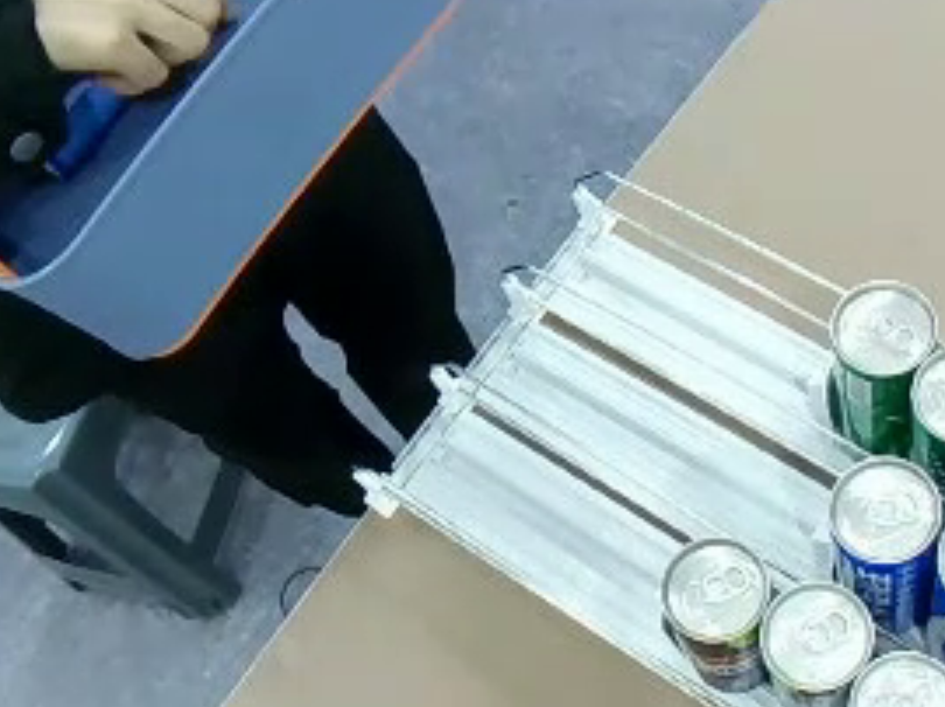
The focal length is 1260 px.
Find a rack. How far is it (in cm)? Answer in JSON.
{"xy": [642, 404], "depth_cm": 75.3}
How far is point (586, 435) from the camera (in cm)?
75.4
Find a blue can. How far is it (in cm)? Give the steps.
Position in the image: (883, 498)
Endpoints: (834, 547), (932, 547)
Size in the image = 932 − 834 = 98 px
Real size ≈ 4.4 cm
Distance = focal length × real size / size in the image = 1260 × 4.4 / 98 = 56.6 cm
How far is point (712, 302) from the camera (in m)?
0.767
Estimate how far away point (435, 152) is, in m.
2.013
